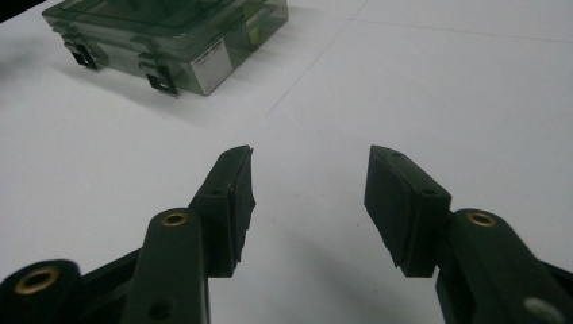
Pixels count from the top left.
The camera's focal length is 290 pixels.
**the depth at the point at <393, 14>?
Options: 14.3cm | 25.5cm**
25.5cm

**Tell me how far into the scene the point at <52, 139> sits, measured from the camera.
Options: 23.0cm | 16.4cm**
23.0cm

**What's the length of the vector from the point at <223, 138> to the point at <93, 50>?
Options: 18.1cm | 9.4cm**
18.1cm

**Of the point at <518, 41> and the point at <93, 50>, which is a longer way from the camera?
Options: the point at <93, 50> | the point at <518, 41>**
the point at <93, 50>

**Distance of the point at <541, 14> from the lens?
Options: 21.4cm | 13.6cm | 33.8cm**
21.4cm

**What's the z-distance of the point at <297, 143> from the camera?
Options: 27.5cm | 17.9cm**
17.9cm

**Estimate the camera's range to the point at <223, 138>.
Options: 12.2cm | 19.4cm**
19.4cm

